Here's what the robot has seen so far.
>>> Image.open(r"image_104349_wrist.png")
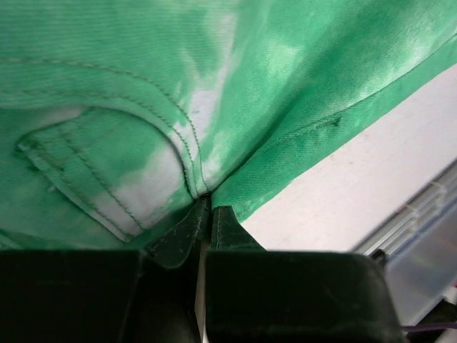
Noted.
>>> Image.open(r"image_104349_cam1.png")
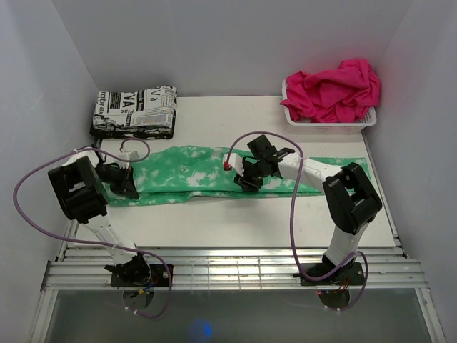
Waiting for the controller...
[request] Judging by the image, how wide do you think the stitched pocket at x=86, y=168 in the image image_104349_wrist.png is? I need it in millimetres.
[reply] 46 millimeters, roughly.
